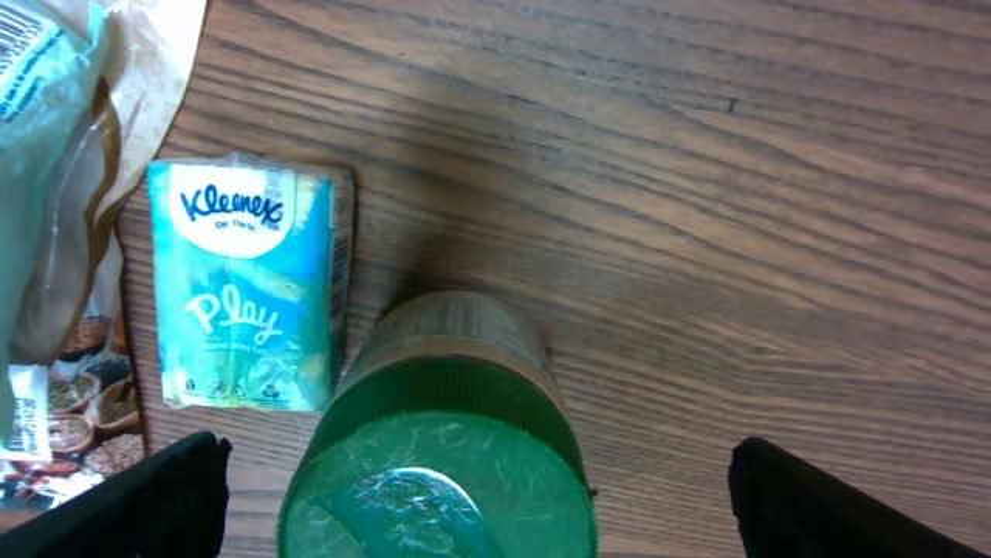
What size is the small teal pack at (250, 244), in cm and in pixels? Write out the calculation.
Real size: about 7.4 cm
Opposite edges: (250, 157), (250, 406)
Size in the image = 406 - 157 = 249 px
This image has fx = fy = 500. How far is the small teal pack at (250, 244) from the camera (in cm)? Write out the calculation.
Depth = focal length * real size / size in the image = 500 * 7.4 / 249 = 14.9 cm
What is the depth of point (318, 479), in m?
0.095
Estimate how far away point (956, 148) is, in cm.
16.7
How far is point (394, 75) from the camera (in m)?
0.157
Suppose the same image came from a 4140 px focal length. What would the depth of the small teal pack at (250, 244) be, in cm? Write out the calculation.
Depth = focal length * real size / size in the image = 4140 * 7.4 / 249 = 123.0 cm
